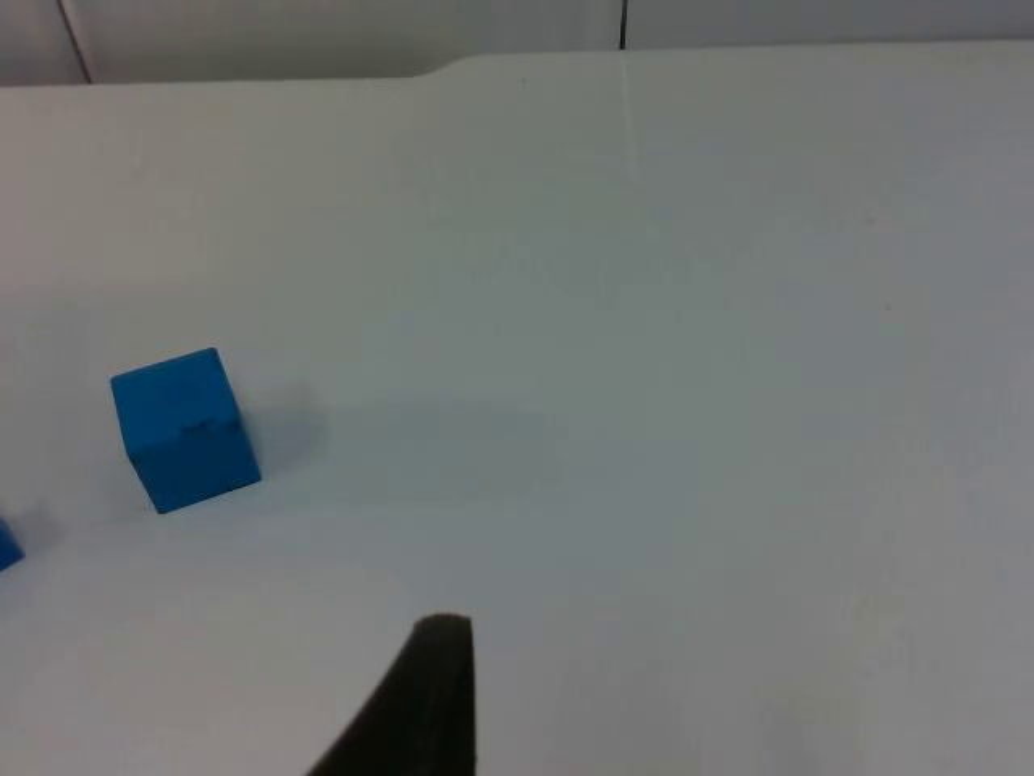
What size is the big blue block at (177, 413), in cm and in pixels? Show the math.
Physical span ≈ 6.8 cm
Edge pixels: (160, 362), (206, 500)
Apparent span = sqrt((206 - 160)^2 + (500 - 362)^2) = 145 px
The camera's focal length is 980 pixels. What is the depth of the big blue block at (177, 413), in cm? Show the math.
Distance from the camera = focal length * physical span / apparent span = 980 * 6.8 / 145 = 46.0 cm
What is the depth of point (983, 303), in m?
0.551
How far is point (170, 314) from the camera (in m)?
0.556
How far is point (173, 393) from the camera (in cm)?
44.8
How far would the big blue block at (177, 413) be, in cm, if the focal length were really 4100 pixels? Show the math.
Distance from the camera = focal length * physical span / apparent span = 4100 * 6.8 / 145 = 192.3 cm
